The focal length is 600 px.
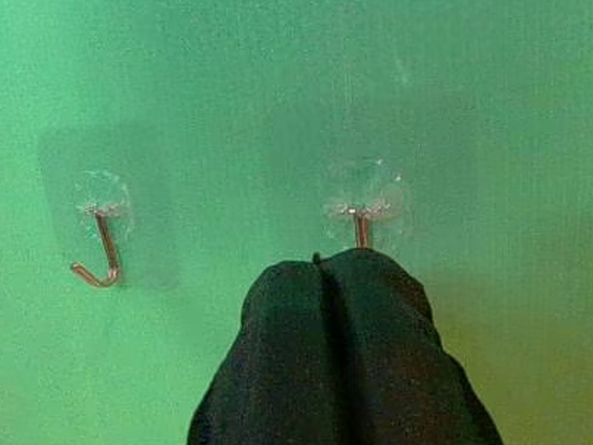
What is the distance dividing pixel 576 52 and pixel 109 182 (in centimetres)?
13.2

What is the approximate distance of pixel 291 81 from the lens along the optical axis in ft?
0.477

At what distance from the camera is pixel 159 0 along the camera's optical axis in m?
0.156

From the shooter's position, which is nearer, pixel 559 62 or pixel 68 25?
pixel 559 62

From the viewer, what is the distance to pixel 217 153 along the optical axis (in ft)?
0.528

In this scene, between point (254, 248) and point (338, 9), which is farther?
point (254, 248)

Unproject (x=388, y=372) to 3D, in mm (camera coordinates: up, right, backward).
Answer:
(-16, 10, -66)

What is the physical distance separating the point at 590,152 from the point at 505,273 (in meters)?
0.031

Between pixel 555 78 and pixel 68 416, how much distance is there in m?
0.209

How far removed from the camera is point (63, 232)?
199 millimetres

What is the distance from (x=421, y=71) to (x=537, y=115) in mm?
26

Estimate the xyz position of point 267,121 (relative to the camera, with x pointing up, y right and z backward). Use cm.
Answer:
(2.6, -0.7, -15.1)

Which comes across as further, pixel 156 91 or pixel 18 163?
pixel 18 163

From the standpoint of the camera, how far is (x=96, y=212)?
18.9 cm

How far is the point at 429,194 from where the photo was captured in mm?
137

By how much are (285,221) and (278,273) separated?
7.0 centimetres

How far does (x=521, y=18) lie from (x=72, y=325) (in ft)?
0.571

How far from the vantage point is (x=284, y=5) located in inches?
5.54

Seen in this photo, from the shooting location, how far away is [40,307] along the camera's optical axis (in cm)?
21.7

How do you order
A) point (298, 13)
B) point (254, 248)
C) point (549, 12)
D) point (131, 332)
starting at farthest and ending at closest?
1. point (131, 332)
2. point (254, 248)
3. point (298, 13)
4. point (549, 12)

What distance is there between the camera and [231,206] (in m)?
0.164

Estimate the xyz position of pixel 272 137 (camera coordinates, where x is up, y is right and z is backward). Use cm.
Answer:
(2.2, -0.6, -15.2)

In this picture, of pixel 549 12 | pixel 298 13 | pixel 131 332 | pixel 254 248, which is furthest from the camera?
pixel 131 332
